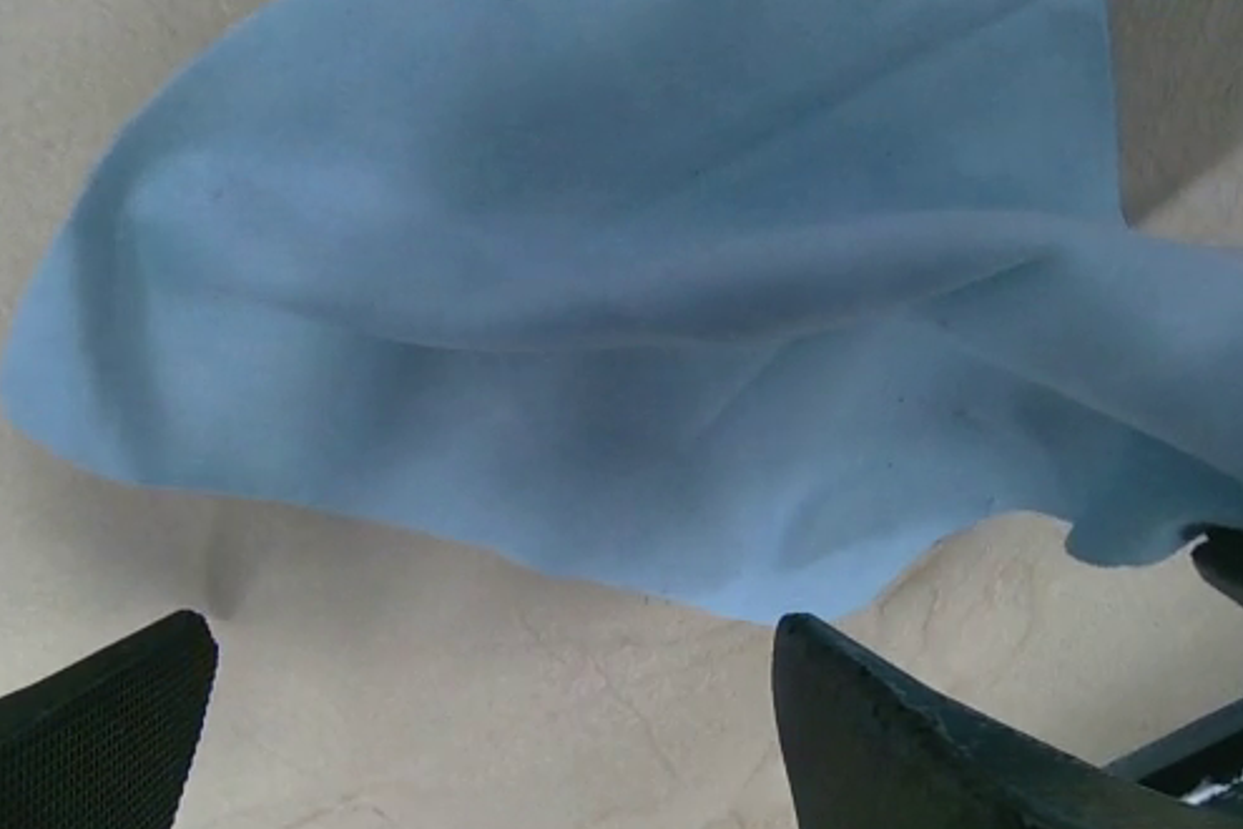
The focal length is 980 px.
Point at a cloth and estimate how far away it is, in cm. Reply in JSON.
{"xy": [661, 287], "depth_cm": 11.9}
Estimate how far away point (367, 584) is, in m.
0.154
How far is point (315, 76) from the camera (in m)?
0.099
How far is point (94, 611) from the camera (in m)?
0.152
